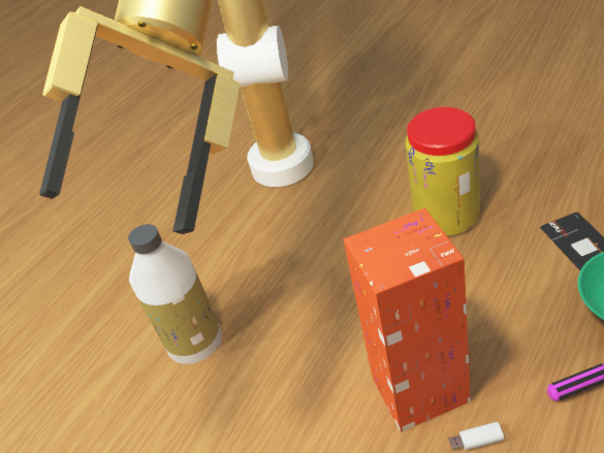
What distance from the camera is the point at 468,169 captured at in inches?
31.44

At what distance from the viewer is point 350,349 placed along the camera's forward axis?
769 mm

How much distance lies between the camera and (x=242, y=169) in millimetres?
1048

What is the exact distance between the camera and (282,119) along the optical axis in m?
0.952

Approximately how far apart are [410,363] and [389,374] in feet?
0.067

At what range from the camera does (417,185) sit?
827 millimetres

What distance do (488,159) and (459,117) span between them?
17.5 centimetres

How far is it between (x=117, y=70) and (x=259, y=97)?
534 mm

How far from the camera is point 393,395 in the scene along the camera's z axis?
0.639 m

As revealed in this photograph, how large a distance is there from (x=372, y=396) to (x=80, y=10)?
46.9cm

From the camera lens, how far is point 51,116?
4.163ft

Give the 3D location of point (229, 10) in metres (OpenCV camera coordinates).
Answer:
(-0.086, -0.259, 0.857)

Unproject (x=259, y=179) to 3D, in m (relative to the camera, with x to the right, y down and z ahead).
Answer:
(-0.059, -0.067, 1.001)

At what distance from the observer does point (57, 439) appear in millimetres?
758
